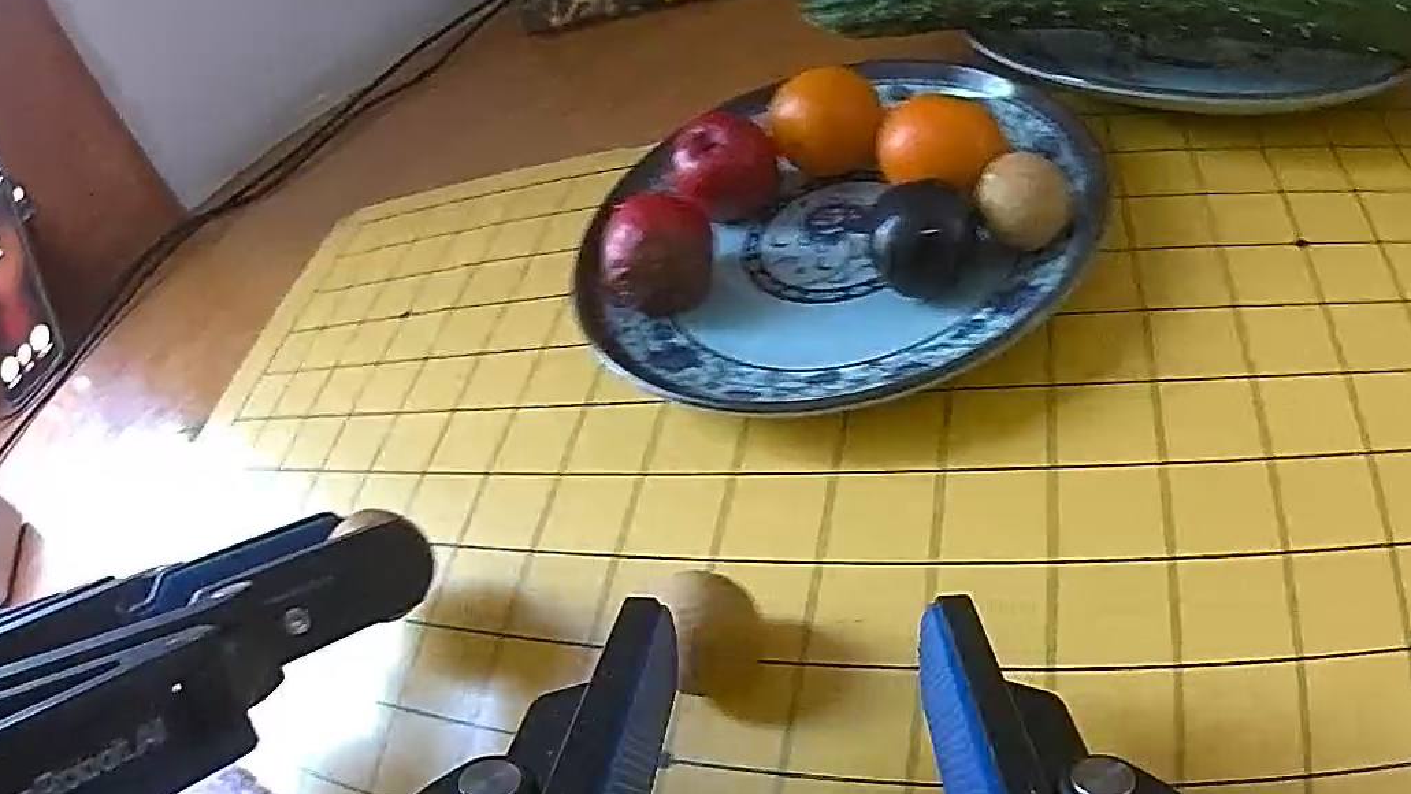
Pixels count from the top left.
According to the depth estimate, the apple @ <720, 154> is 229 mm from the camera.
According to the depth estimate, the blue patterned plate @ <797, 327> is 212 mm from the camera.
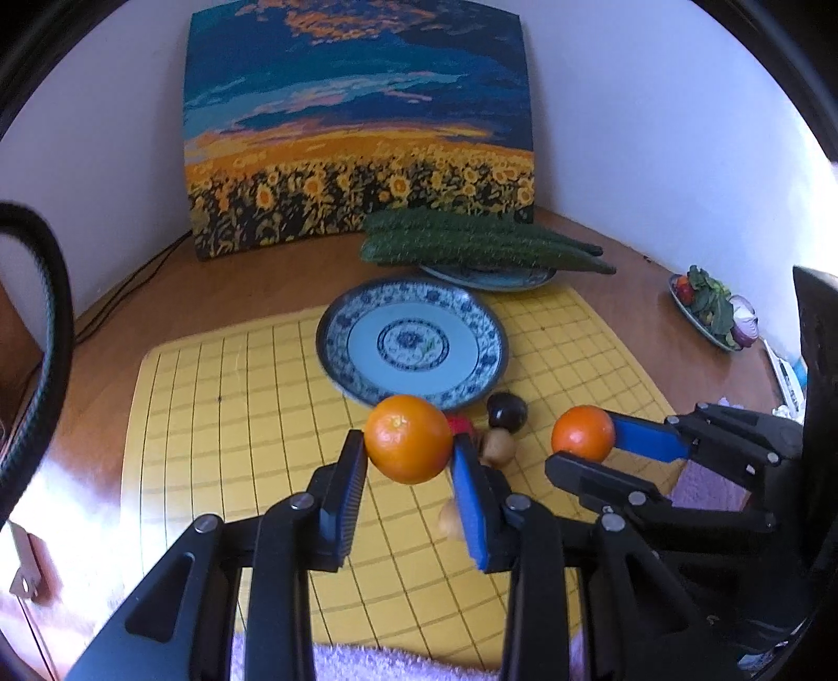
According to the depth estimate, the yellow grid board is 207 mm from the camera.
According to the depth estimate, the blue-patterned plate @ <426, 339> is 260 mm from the camera.
